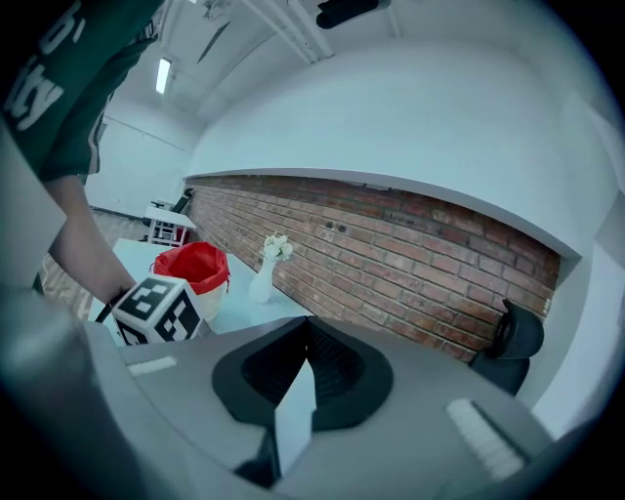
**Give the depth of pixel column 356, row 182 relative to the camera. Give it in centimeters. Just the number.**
67.7

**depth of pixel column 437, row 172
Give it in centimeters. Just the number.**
38.5

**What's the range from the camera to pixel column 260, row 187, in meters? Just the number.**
1.100

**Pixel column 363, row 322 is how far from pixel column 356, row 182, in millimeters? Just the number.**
656

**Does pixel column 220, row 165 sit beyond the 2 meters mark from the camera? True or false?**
false

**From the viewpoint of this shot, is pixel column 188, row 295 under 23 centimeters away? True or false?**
true

